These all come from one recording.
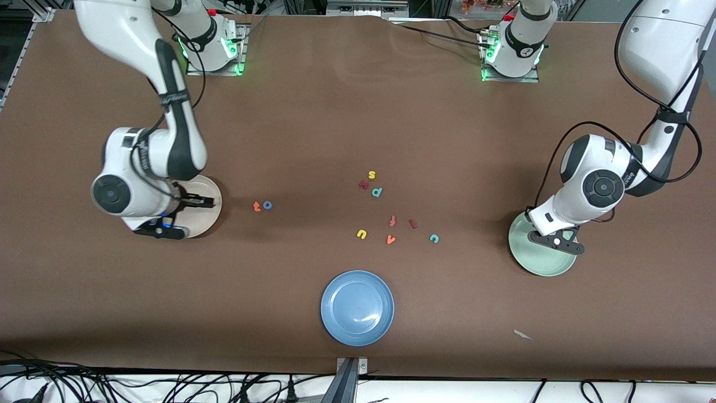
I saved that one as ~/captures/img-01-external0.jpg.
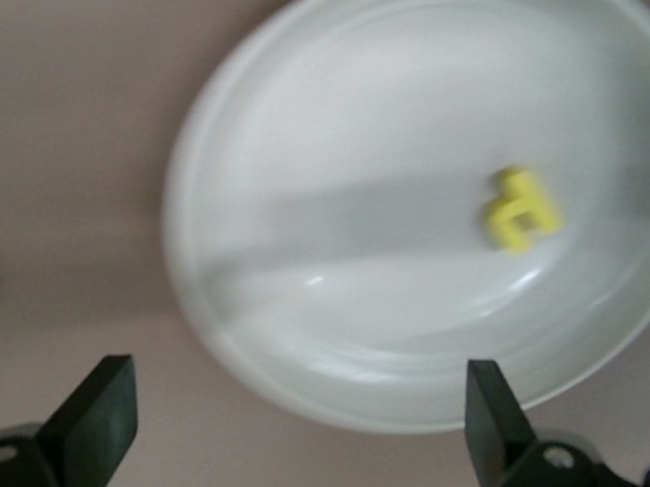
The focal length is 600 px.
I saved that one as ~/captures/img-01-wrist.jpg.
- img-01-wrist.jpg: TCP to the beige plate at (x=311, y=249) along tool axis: 80 mm.
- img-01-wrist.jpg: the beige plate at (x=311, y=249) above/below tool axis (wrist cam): Up by 14 mm.
